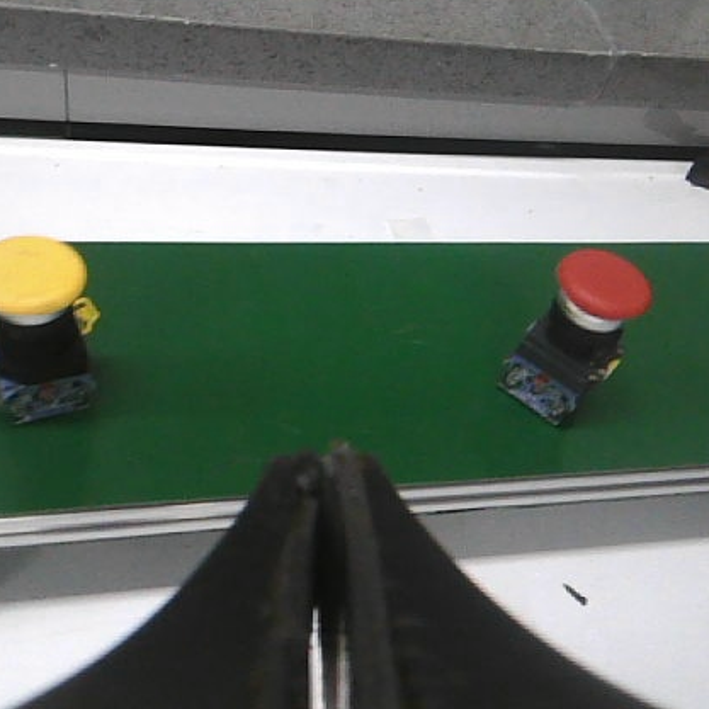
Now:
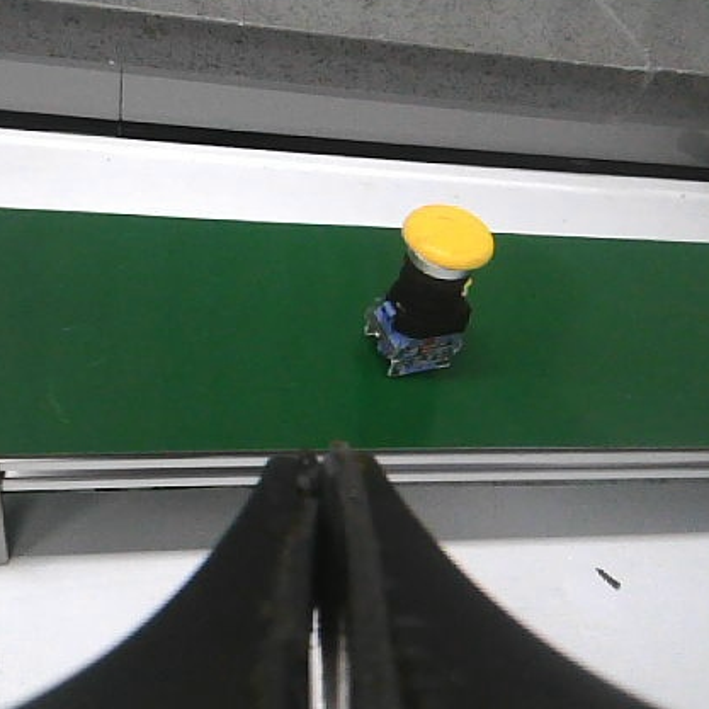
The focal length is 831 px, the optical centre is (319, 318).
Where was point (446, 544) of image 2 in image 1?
hidden
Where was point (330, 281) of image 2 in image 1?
[288, 303]
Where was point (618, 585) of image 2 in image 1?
[585, 601]
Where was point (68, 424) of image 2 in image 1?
[15, 481]
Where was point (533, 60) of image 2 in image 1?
[493, 47]
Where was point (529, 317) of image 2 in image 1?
[493, 331]
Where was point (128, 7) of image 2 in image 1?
[67, 8]
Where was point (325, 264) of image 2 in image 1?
[282, 284]
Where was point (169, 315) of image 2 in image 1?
[119, 351]
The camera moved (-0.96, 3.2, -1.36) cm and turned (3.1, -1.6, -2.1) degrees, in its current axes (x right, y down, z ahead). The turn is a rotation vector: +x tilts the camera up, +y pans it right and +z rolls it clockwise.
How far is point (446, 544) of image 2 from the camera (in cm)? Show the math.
Match in image 1: hidden, so can't triangulate
Estimated depth ≈ 39.7 cm
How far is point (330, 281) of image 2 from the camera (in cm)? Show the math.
Match in image 1: (288, 303)
Lens distortion: small
With the camera's turn undone = (288, 303) rotated by (-3.1, 1.6, 2.1) degrees = (311, 347)
Parallax in y = 347 - 281 = 66 px
Pixels from centre = 347 - 318 = 29 px
Depth = (focal length × move down - pixels from centre × move ahead) / parallax = (831 × 3.2 - 29 × (-1.36)) / 66 = (2659.2 - (-39.44)) / 66 = 2698.64 / 66 = 40.9 cm
